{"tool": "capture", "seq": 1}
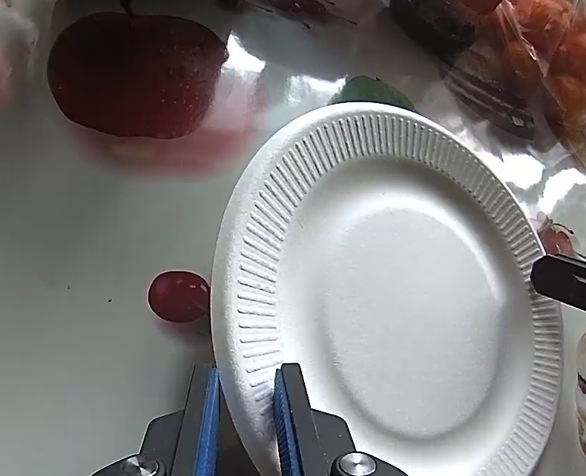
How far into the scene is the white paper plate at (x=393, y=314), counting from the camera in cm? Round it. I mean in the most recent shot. 17
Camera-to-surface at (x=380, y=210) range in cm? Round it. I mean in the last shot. 18
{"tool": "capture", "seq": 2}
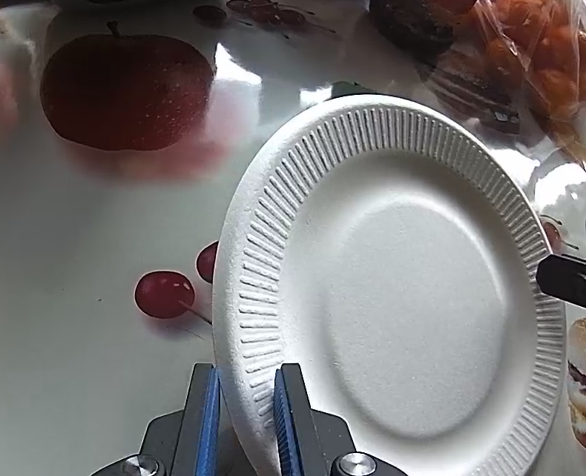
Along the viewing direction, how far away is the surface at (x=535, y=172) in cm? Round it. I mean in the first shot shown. 27
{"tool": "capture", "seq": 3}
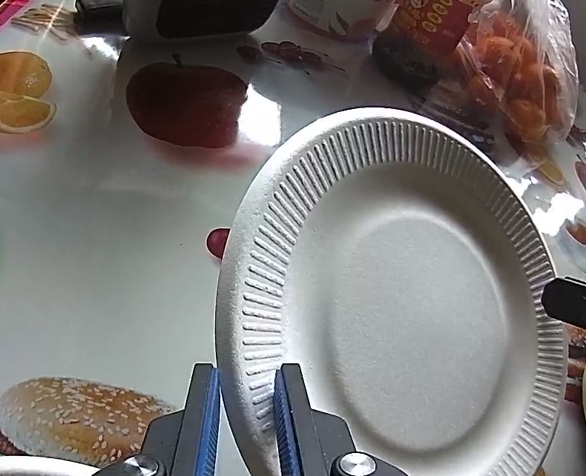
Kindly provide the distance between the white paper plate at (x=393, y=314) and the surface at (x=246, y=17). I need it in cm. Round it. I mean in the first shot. 17
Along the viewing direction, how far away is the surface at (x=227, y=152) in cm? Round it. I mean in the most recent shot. 26
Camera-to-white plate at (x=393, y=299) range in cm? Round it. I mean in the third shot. 17
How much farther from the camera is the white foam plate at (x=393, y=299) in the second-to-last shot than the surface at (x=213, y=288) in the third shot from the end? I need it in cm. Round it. 4
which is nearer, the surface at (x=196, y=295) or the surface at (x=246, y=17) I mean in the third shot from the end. surface at (x=196, y=295)
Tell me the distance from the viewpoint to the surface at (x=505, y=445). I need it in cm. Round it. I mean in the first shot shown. 16
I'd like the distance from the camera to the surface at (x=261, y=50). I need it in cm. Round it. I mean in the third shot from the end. 21
